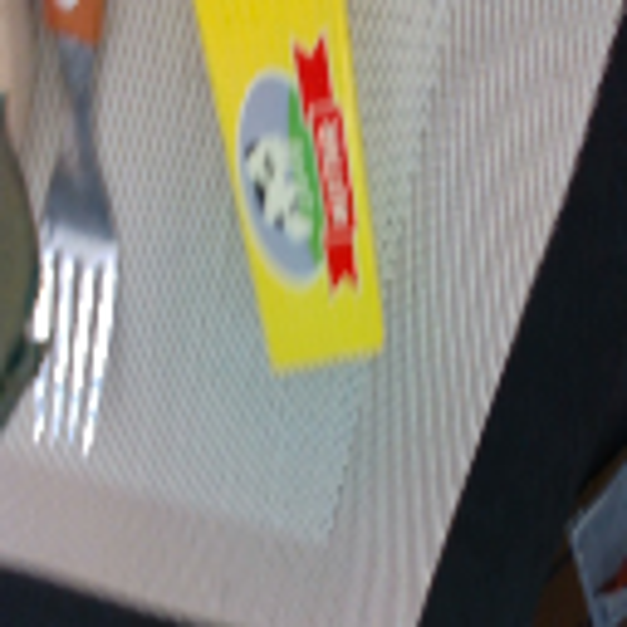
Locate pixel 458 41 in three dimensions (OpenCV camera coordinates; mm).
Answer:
(46, -65, 188)

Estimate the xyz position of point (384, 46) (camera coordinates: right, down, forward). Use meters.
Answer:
(0.022, -0.064, 0.187)

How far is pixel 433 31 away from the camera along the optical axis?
0.19 meters

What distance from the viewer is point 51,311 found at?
20.9 cm

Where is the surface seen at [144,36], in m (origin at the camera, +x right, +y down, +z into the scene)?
(-0.051, -0.064, 0.183)

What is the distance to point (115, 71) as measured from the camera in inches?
7.29

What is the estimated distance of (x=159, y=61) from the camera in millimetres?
186

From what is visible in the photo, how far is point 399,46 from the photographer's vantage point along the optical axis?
0.614ft

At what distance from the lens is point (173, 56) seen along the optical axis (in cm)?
18.6

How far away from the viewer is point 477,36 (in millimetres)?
189

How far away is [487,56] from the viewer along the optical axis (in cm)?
19.1

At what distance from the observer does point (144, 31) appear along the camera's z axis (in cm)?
18.3
